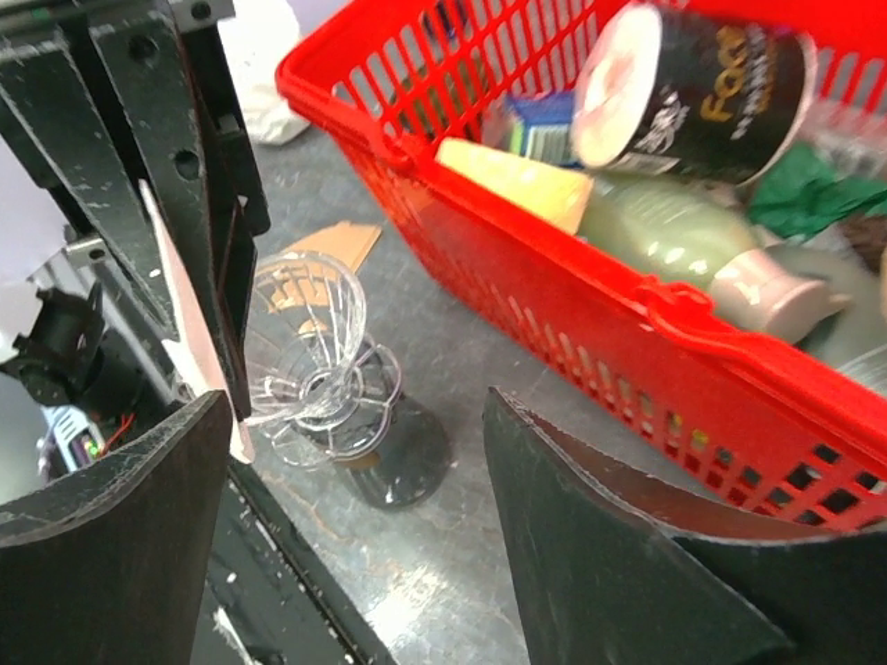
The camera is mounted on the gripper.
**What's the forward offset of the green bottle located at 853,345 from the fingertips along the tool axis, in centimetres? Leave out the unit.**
12.6

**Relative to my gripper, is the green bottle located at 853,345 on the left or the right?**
right

